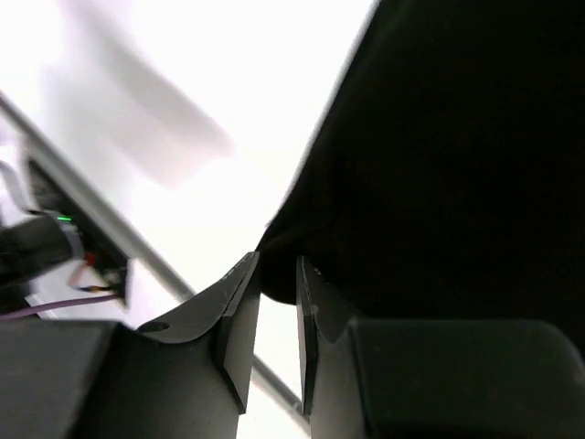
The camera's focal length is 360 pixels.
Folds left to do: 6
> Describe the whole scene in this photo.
Two dark gripper fingers reach up from the bottom of the frame toward a large piece of black material lying on a bright white surface. A grey strip runs diagonally along the edge of the surface. Beyond it on the left are blurry items, including a dark cylindrical object, some cables and a small green light.
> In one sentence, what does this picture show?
A close-up view of a dark two-fingered gripper at a piece of black material on a white surface.
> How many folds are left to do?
6 folds
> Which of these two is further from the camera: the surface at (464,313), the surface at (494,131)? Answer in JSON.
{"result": "surface at (464,313)"}
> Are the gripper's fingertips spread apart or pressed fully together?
Slightly apart
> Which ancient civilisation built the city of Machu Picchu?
The Inca civilisation built Machu Picchu.
